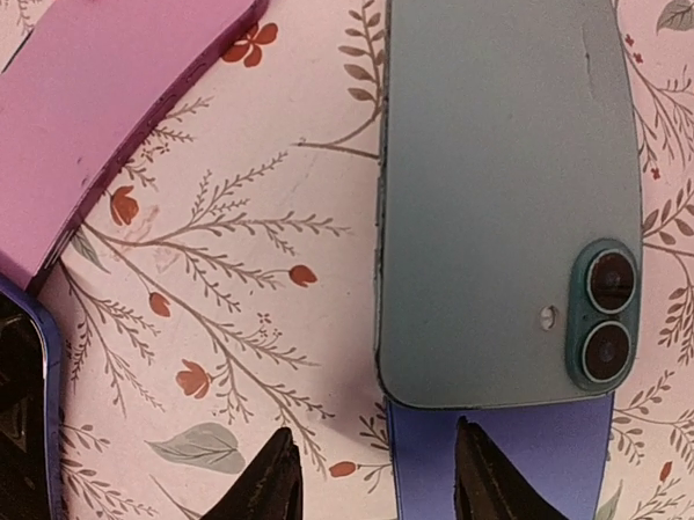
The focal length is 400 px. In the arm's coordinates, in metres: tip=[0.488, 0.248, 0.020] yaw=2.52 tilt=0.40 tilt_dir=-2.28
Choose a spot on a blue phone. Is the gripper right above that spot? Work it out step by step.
Blue phone: pixel (562, 455)
Going straight down, the gripper lands at: (375, 422)
Error right in the image ~ 0.059 m
Error up in the image ~ -0.018 m
Image right, in the arm's axes = (cos(yaw), sin(yaw)) = (cos(2.52), sin(2.52)) = (-0.813, 0.582)
Image up, in the arm's axes = (-sin(yaw), cos(yaw)) = (-0.582, -0.813)
Move = error right * image right + error up * image up = 0.059 * (-0.813, 0.582) + (-0.018) * (-0.582, -0.813) = (-0.037, 0.049) m
Goal = tip + move = (0.488, 0.248) + (-0.037, 0.049) = (0.451, 0.297) m
Length of the move = sqrt((-0.037)**2 + 0.049**2) = 0.061 m
Lined up (within 0.02 m)? 0.061 >= 0.02, so no
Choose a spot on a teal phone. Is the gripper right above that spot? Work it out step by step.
Teal phone: pixel (501, 175)
Going straight down, the gripper lands at: (375, 422)
Error right in the image ~ 0.031 m
Error up in the image ~ 0.068 m
Image right, in the arm's axes = (cos(yaw), sin(yaw)) = (cos(2.52), sin(2.52)) = (-0.813, 0.582)
Image up, in the arm's axes = (-sin(yaw), cos(yaw)) = (-0.582, -0.813)
Move = error right * image right + error up * image up = 0.031 * (-0.813, 0.582) + 0.068 * (-0.582, -0.813) = (-0.065, -0.037) m
Goal = tip + move = (0.488, 0.248) + (-0.065, -0.037) = (0.423, 0.211) m
Length of the move = sqrt((-0.065)**2 + (-0.037)**2) = 0.075 m
Lined up (within 0.02 m)? 0.075 >= 0.02, so no
